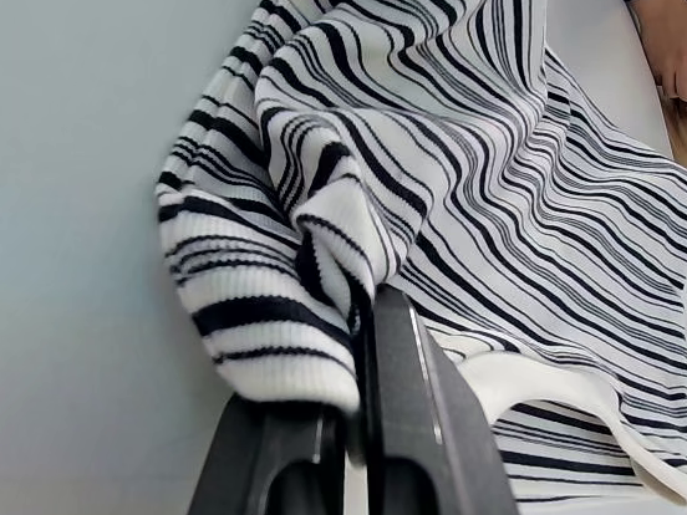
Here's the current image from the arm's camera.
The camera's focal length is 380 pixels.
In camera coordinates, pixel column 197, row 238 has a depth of 3 inches.
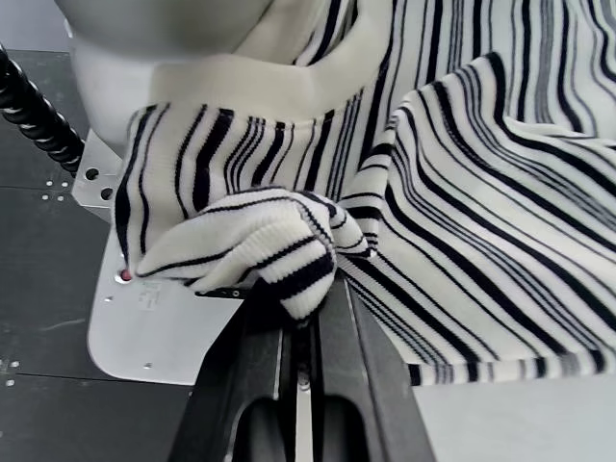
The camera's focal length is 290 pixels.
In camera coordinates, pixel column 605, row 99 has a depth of 5 inches.
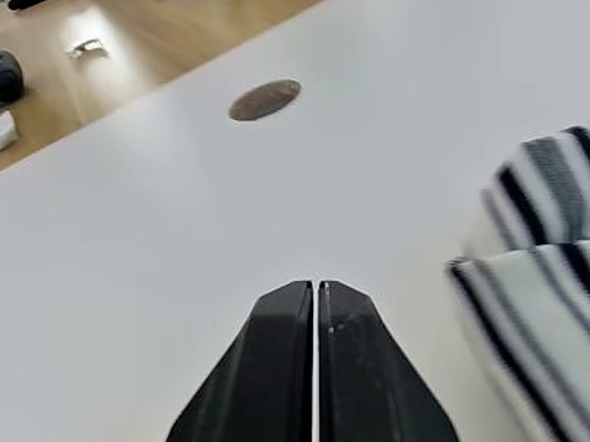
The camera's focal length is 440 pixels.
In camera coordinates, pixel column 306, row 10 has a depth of 16 inches.
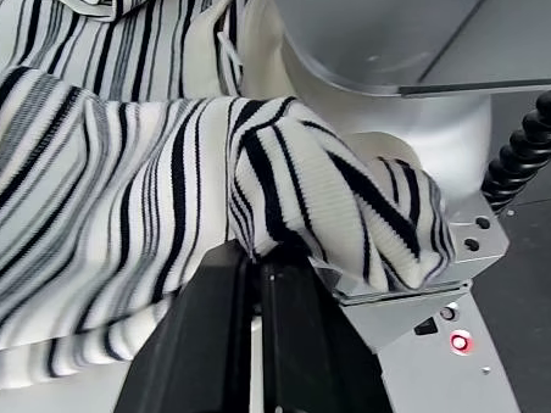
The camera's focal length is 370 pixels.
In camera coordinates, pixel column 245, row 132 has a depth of 4 inches.
